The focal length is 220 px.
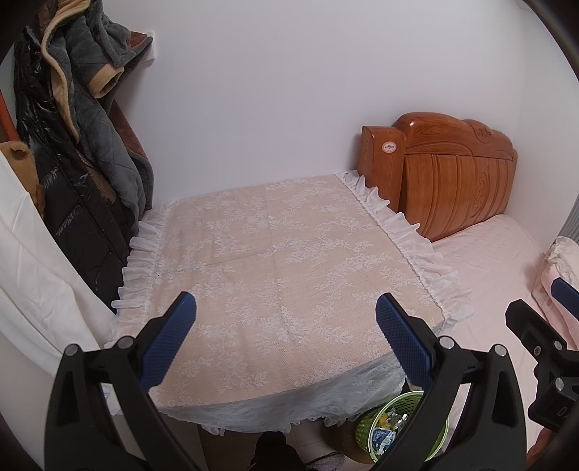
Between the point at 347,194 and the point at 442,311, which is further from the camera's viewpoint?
the point at 347,194

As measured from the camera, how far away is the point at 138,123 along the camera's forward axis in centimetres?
45.8

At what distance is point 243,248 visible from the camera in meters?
0.501

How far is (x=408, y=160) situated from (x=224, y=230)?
2.056 feet

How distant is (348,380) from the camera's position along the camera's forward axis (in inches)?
14.41

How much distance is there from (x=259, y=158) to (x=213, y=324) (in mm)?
489

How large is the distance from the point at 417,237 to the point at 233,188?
555mm

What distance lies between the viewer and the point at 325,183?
701mm

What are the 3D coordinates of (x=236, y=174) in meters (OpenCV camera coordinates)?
(-0.150, -0.191, 0.661)

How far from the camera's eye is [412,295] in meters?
0.381

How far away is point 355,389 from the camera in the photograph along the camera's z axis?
0.430 meters

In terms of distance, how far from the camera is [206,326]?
1.170 ft

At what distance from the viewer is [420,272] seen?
41.6 cm

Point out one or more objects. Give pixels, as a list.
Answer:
- lace-covered table (275, 254)

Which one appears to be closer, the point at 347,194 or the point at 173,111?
the point at 173,111

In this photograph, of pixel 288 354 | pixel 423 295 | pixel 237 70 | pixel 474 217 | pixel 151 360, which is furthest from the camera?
pixel 474 217

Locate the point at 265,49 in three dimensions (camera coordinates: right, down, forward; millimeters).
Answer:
(-52, -483, 428)

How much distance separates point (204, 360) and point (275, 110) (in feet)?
2.032
